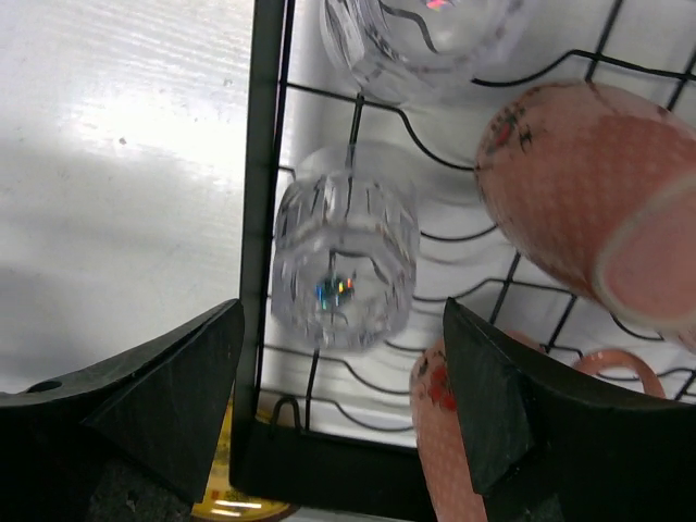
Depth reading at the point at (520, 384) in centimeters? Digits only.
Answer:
7.9
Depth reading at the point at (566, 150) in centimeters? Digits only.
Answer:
12.8
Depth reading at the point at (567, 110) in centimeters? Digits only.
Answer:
14.1
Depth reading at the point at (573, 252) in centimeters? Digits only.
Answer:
11.7
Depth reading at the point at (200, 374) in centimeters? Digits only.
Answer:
11.0
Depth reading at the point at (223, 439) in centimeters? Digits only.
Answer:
22.5
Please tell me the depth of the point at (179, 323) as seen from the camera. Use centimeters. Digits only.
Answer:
26.8
